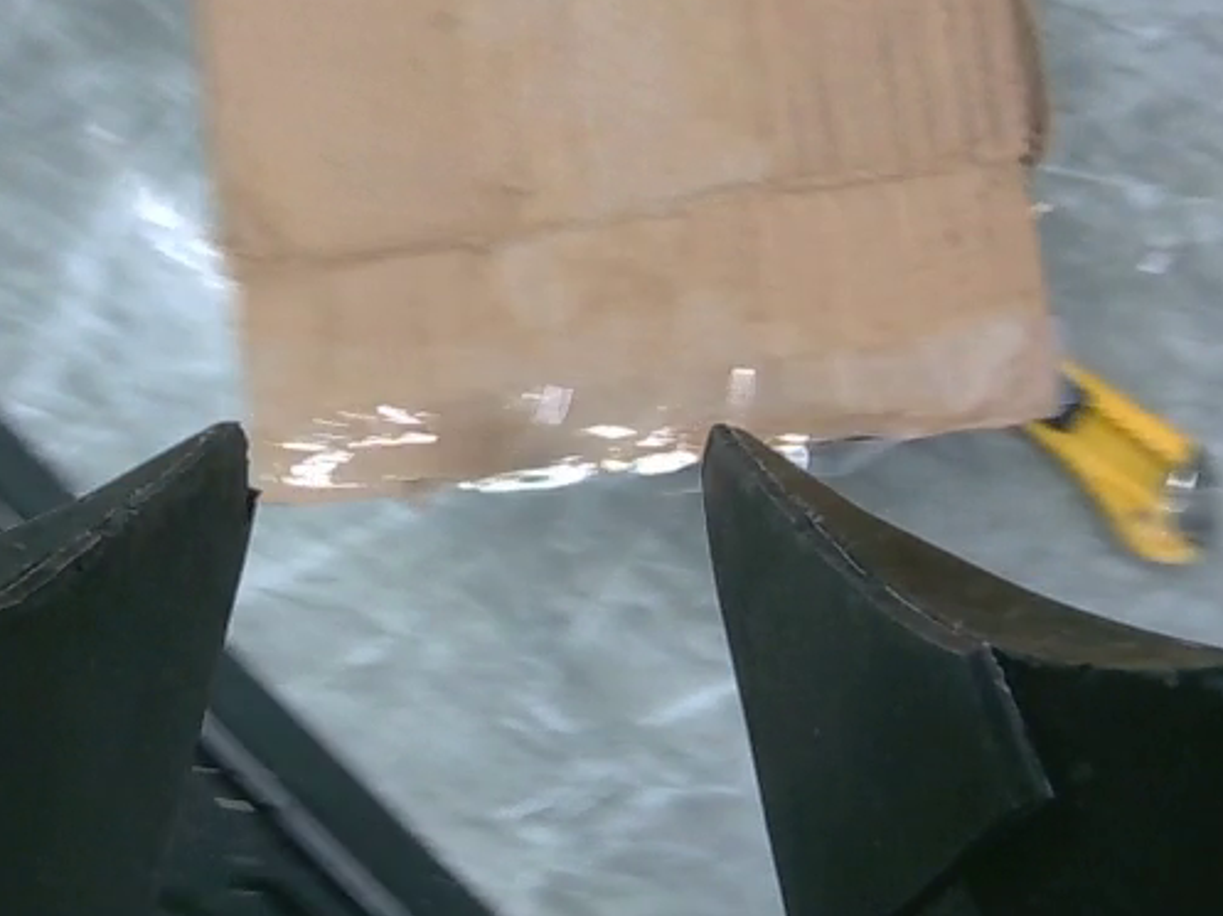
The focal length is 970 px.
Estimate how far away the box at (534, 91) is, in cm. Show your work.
Real span ≈ 17.1 cm
Edges: (207, 127), (1037, 37)
Span in pixels = √((1037 - 207)² + (127 - 37)²) = 835 px
Depth = focal length · real span / span in pixels = 970 · 17.1 / 835 = 19.9 cm
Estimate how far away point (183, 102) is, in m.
0.323
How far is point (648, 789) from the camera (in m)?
0.295
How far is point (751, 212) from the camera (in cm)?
19.1
